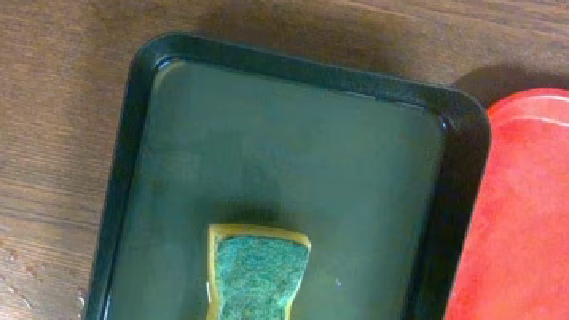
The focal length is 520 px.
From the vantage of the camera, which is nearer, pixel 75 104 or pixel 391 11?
pixel 75 104

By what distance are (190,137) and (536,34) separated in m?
0.21

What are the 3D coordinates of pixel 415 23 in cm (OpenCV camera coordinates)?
(7.4, -8.0, 32.3)

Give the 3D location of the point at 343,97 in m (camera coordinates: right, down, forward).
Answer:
(0.033, -0.036, 0.313)

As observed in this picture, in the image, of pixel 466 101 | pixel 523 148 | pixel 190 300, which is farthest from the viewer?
pixel 523 148

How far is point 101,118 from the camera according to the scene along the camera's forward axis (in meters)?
0.30

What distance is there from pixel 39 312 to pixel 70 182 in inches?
3.31

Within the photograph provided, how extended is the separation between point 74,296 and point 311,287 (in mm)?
145

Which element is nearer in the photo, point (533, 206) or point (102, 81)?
point (102, 81)

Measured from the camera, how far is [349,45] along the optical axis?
31.8 centimetres

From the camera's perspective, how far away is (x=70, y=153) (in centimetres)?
29.8

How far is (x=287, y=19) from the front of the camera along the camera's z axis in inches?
12.34

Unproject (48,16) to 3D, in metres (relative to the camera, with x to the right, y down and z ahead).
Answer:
(-0.141, -0.087, 0.295)

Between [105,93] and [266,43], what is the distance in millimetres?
100

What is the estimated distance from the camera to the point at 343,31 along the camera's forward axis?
0.32 m

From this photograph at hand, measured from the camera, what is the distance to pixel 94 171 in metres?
0.30

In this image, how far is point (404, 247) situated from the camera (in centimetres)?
32.0

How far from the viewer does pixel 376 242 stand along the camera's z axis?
31.8 cm

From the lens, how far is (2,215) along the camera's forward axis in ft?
0.96

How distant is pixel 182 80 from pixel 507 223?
21.0 centimetres

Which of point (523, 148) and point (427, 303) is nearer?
point (427, 303)

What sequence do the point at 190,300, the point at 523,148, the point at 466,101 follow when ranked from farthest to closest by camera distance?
the point at 523,148 > the point at 190,300 > the point at 466,101

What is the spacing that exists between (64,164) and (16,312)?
9.8 centimetres
